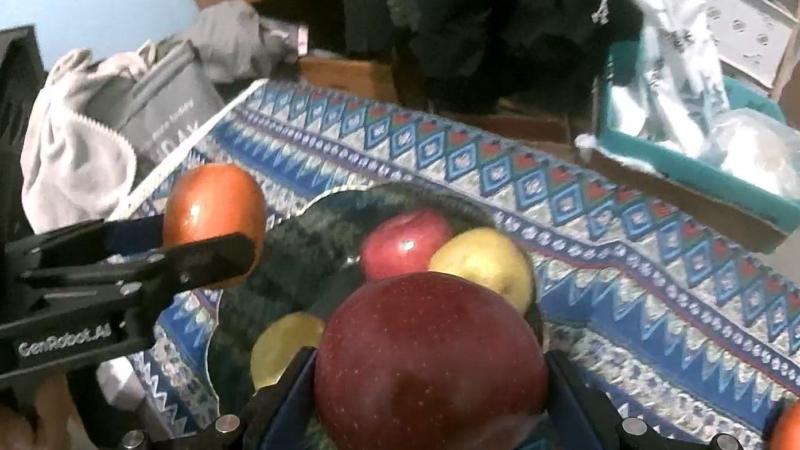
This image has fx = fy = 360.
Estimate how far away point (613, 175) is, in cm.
41.2
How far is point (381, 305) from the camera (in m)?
0.094
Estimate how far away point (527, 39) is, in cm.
48.5
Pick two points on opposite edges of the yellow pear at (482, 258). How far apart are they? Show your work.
Actual size ≈ 5.4 cm
Opposite edges: (447, 242), (533, 283)
Size in the image = sqrt((533 - 447)^2 + (283 - 242)^2) = 95 px
